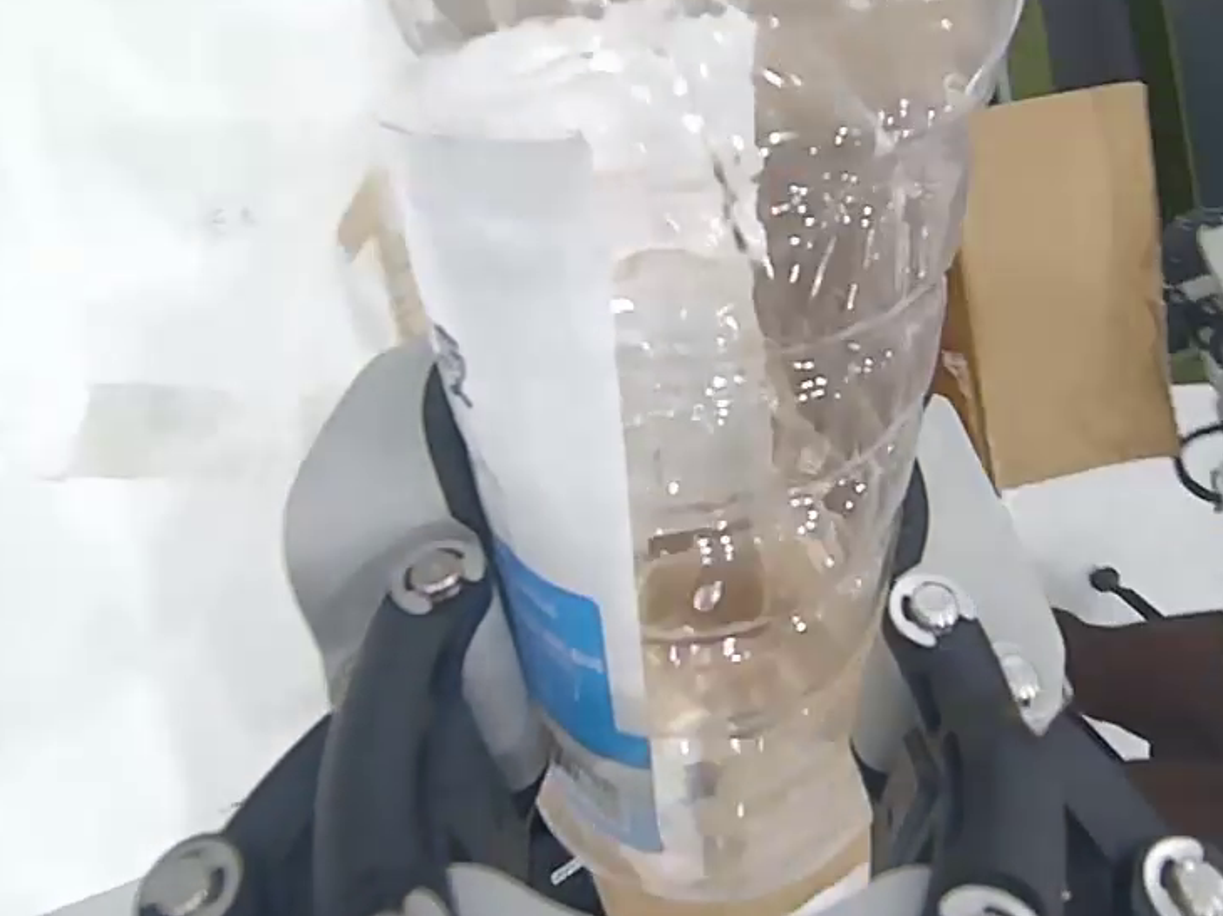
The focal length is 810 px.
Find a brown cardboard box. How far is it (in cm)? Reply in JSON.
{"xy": [1051, 367], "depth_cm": 48.6}
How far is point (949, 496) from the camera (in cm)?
10.7
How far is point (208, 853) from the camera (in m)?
0.07
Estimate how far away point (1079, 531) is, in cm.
180.5
